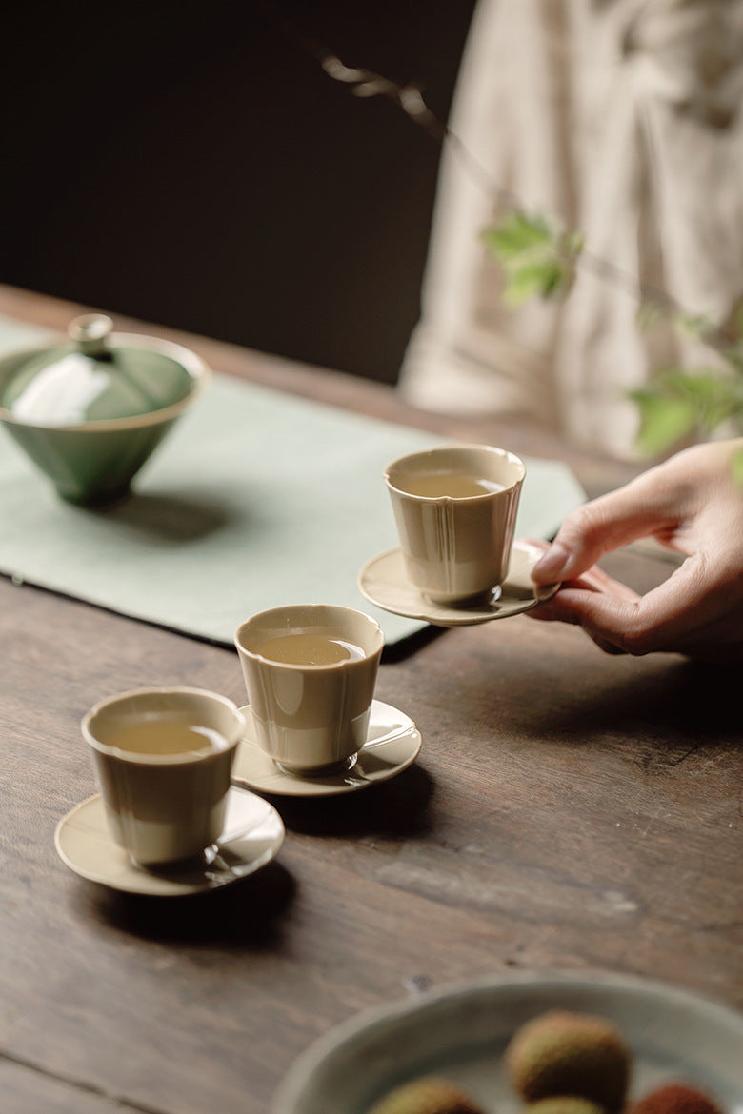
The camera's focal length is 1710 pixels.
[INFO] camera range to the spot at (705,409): 22.1 in.
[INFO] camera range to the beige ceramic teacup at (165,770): 27.0 in.
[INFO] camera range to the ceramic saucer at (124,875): 27.9 in.
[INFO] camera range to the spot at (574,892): 28.7 in.
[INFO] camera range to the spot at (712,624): 34.4 in.
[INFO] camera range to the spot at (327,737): 30.2 in.
